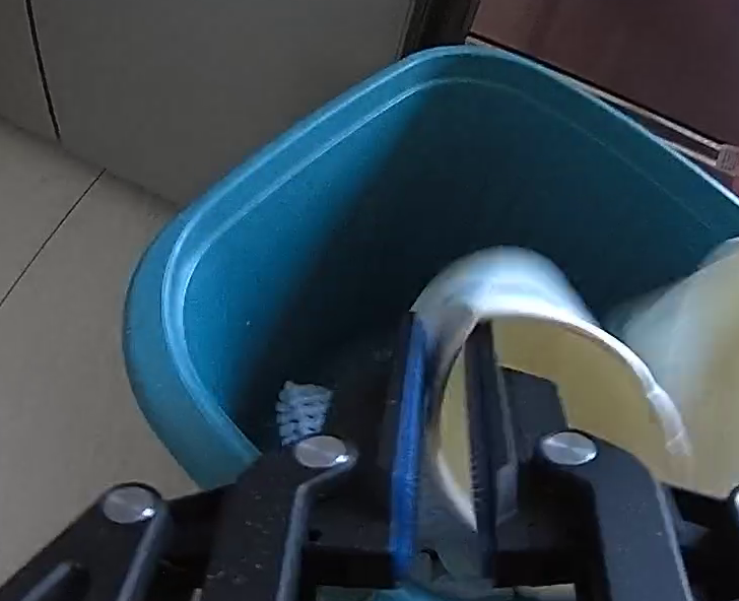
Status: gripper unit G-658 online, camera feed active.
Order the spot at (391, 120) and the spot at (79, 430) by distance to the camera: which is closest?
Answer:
The spot at (391, 120).
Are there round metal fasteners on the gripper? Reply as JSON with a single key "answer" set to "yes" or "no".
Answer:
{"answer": "yes"}
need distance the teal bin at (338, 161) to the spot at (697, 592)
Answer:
7.3 in.
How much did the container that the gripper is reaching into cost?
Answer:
I can't tell its price from the photo.
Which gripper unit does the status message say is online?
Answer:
G-658
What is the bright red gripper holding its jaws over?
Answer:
The gripper is mostly black, not red.
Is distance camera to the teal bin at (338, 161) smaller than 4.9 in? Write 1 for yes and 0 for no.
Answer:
0
